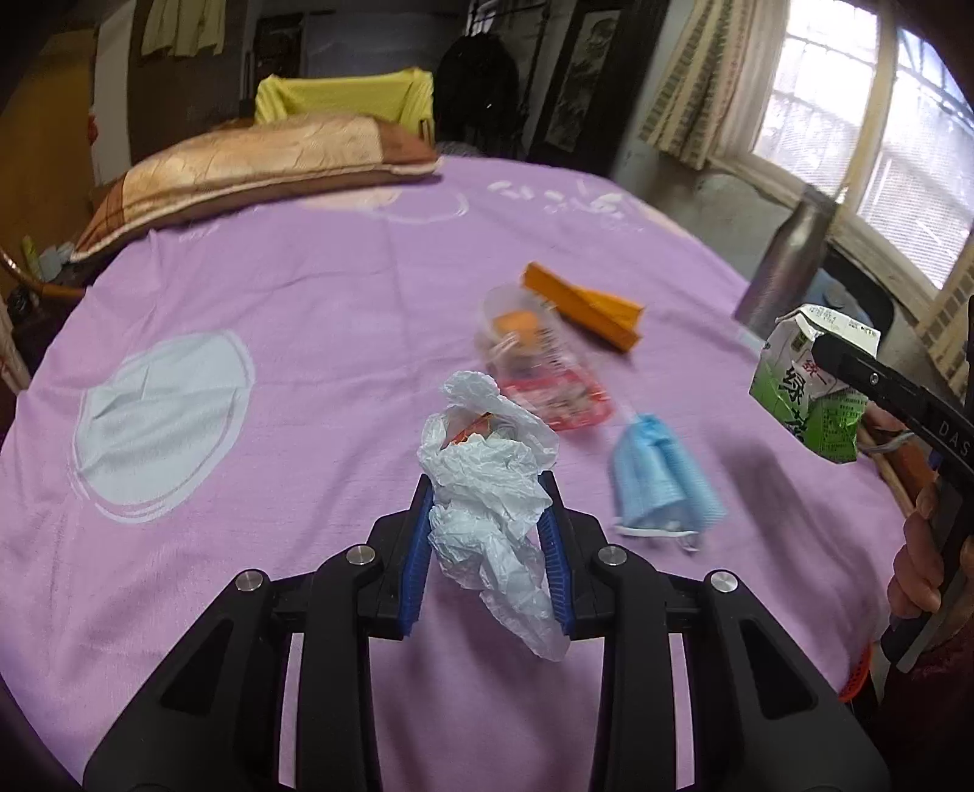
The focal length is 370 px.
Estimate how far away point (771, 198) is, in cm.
90.9
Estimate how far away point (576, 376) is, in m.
0.196
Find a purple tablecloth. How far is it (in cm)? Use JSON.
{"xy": [304, 292], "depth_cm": 27.6}
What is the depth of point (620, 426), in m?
0.235
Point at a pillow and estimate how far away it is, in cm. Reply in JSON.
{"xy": [255, 164], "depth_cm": 37.3}
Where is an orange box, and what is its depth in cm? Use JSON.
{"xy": [584, 304], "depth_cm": 27.6}
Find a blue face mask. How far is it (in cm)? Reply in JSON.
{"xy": [663, 481], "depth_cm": 16.8}
